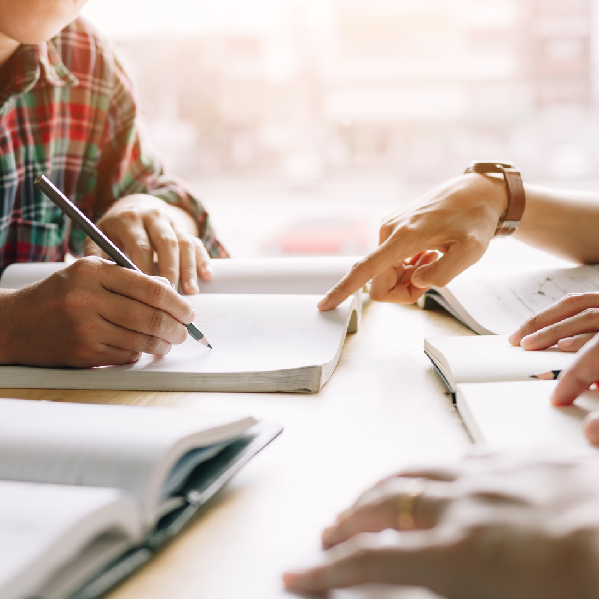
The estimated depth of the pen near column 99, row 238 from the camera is 57.2 centimetres.
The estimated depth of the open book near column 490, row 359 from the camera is 55.1 centimetres.
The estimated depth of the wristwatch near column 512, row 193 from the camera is 73.9 centimetres.
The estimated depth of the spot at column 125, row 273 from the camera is 57.4 centimetres.
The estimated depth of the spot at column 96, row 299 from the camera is 57.2 centimetres.
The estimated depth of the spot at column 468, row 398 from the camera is 50.0 centimetres.
